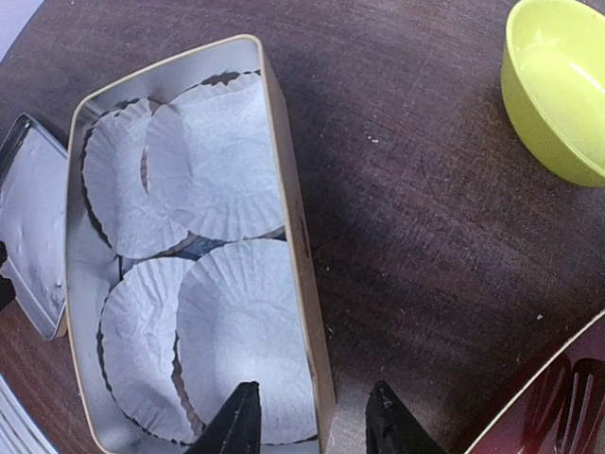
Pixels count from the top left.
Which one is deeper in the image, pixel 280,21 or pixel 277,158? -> Pixel 280,21
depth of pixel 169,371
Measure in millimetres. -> 152 mm
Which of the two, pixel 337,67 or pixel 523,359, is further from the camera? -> Pixel 337,67
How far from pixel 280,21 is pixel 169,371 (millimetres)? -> 229 mm
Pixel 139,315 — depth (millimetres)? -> 155 mm
